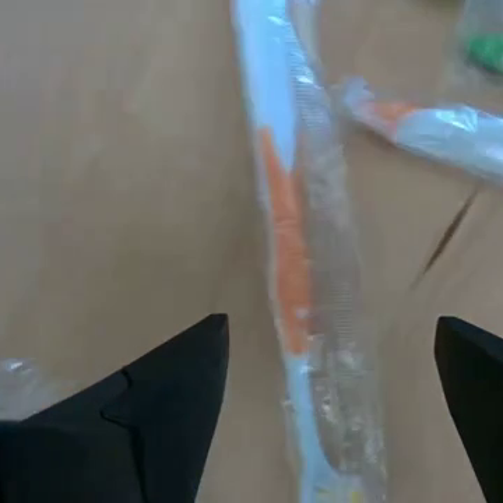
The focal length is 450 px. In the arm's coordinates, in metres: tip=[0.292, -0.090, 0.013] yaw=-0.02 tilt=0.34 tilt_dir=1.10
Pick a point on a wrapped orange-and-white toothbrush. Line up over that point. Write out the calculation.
Wrapped orange-and-white toothbrush: pixel (292, 239)
Spot straight below the gripper: (314, 320)
Gap right in the picture ~ -0.006 m
Gap up in the picture ~ 0.023 m
Picture right, in the arm's axes = (cos(yaw), sin(yaw)) = (cos(-0.02), sin(-0.02)) = (1.000, -0.020)
Picture up, in the arm's axes = (-sin(yaw), cos(yaw)) = (0.020, 1.000)
Move = gap right * picture right + gap up * picture up = -0.006 * (1.000, -0.020) + 0.023 * (0.020, 1.000) = (-0.006, 0.023) m
Goal = tip + move = (0.292, -0.090) + (-0.006, 0.023) = (0.286, -0.067) m
Distance to move = sqrt((-0.006)**2 + 0.023**2) = 0.024 m
Lined up already (within 0.02 m)? 0.024 >= 0.02, so no
